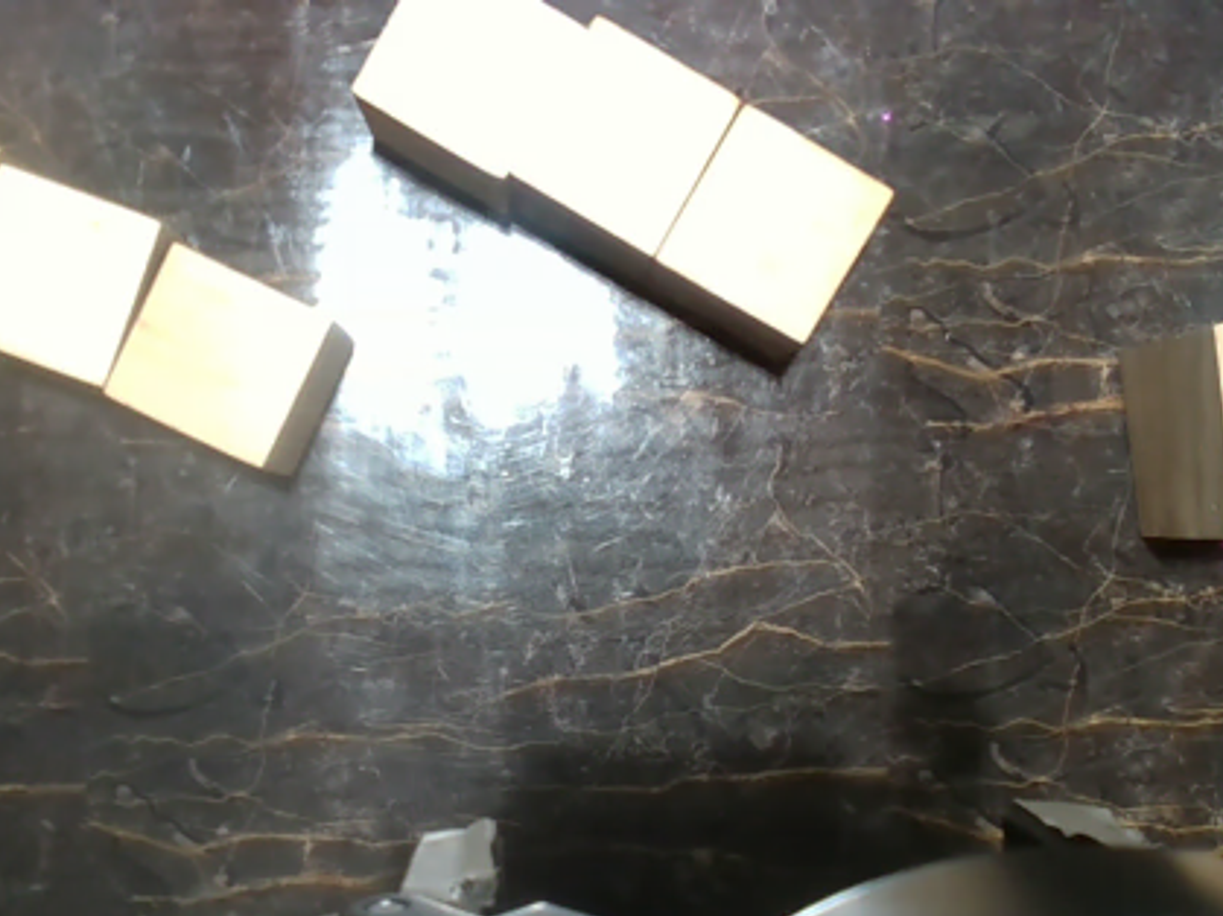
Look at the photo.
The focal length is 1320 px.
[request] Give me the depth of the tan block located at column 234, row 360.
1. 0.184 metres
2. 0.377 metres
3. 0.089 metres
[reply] 2
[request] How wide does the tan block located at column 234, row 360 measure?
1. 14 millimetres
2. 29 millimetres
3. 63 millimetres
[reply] 3
